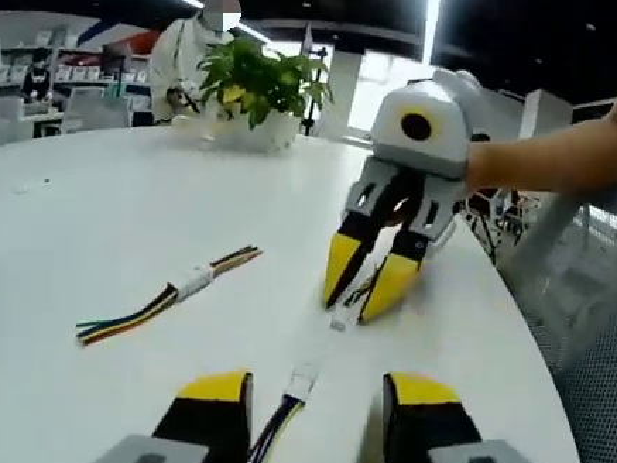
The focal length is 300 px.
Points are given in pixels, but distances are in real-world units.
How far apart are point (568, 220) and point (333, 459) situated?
348mm

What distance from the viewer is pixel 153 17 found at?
12.718 ft

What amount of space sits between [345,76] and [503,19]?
10.365 ft

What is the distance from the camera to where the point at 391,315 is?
0.197 meters

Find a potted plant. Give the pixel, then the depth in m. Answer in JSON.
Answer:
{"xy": [254, 83], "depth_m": 0.679}

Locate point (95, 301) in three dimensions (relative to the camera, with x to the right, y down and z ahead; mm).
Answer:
(-129, 41, 142)

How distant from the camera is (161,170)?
1.463 feet

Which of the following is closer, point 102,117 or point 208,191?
point 208,191

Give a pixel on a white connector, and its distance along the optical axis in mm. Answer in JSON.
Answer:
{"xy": [301, 377], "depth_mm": 132}

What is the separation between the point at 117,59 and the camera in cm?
286.3

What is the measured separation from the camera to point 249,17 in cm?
433.0

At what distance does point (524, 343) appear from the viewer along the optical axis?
0.589 feet

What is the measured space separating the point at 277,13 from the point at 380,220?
536.2cm

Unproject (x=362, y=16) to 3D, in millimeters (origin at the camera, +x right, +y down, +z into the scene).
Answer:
(786, -3337, 3685)

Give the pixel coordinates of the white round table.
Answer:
(43,225)

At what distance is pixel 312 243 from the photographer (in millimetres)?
287

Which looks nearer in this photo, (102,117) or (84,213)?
(84,213)

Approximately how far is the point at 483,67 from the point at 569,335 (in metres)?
5.408

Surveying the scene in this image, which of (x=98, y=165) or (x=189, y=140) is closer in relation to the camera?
(x=98, y=165)

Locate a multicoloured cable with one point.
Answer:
(273, 434)

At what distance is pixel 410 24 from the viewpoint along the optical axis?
352.7 cm
